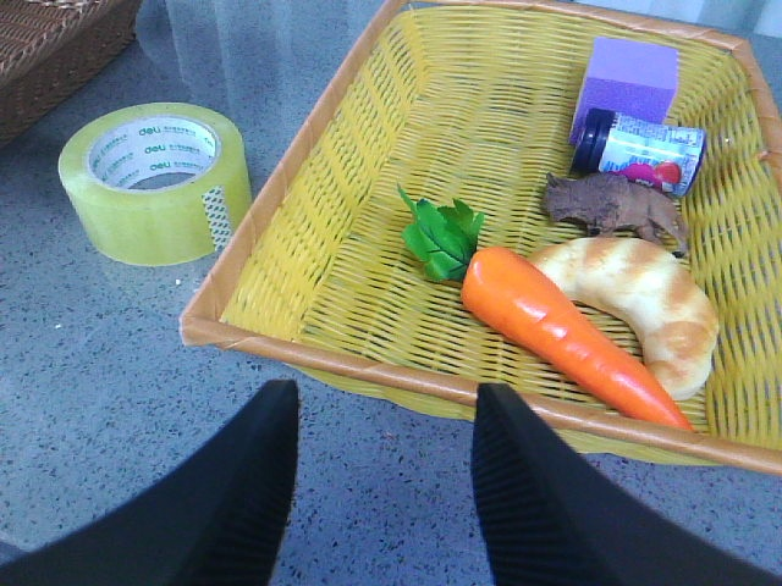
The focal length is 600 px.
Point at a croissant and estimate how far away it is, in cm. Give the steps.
Location: (631, 280)
Edge pixels: (581, 238), (711, 364)
Size in the image = √((711 - 581)² + (364 - 238)²) = 181 px
True size ≈ 9.4 cm
Depth = focal length · true size / size in the image = 600 · 9.4 / 181 = 31.2 cm
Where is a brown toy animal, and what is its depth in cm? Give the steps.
Location: (601, 200)
Edge pixels: (546, 191), (684, 224)
Size in the image = √((684 - 546)² + (224 - 191)²) = 142 px
True size ≈ 8.8 cm
Depth = focal length · true size / size in the image = 600 · 8.8 / 142 = 37.2 cm
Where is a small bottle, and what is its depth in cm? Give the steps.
Location: (657, 155)
Edge pixels: (632, 179), (646, 122)
Size in the image = √((646 - 632)² + (179 - 122)²) = 59 px
True size ≈ 3.9 cm
Depth = focal length · true size / size in the image = 600 · 3.9 / 59 = 39.7 cm
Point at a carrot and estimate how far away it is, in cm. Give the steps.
Location: (508, 293)
Edge pixels: (514, 342), (561, 291)
Size in the image = √((561 - 514)² + (342 - 291)²) = 69 px
True size ≈ 3.7 cm
Depth = focal length · true size / size in the image = 600 · 3.7 / 69 = 32.2 cm
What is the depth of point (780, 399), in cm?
27.0
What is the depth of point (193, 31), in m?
0.547
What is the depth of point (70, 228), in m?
0.387
